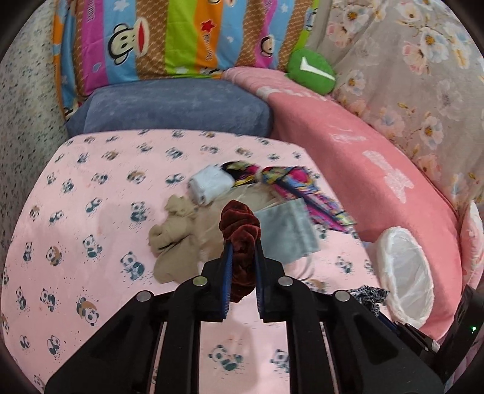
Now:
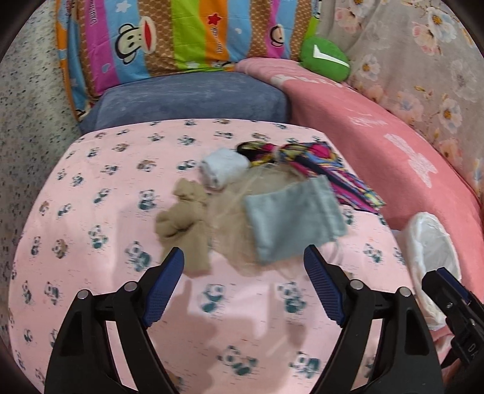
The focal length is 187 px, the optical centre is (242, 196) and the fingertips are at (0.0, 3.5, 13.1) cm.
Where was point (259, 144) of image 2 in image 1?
[244, 164]
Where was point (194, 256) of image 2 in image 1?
[184, 267]
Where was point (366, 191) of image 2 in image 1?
[338, 212]
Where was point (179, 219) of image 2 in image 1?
[171, 233]
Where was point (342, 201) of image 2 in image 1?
[316, 221]
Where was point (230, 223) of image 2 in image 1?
[216, 238]
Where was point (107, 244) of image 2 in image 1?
[101, 254]
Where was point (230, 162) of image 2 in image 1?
[217, 181]
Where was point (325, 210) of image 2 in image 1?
[300, 230]
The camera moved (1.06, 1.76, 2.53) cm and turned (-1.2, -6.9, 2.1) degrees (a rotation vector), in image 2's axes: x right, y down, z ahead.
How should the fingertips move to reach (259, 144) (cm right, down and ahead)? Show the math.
Same point in image 1: (244, 164)
Lens distortion: too large to triangulate
Depth by eye: about 24.2 cm
Right of the camera: about 2.3 cm
Down from the camera: about -7.1 cm
From the fingertips = (right, down, depth) - fingertips = (2.3, -7.1, 24.2) - (0.0, 3.5, 13.1) = (2.3, -10.6, 11.1) cm
If I closed now, would that point be between the fingertips? no
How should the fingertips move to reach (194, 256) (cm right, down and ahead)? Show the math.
Same point in image 1: (184, 267)
Lens distortion: too large to triangulate
Depth by eye: about 16.9 cm
Right of the camera: about -4.6 cm
Down from the camera: about 5.8 cm
From the fingertips = (right, down, depth) - fingertips = (-4.6, 5.8, 16.9) - (0.0, 3.5, 13.1) = (-4.6, 2.3, 3.8) cm
If I closed now, would that point be between the fingertips? no
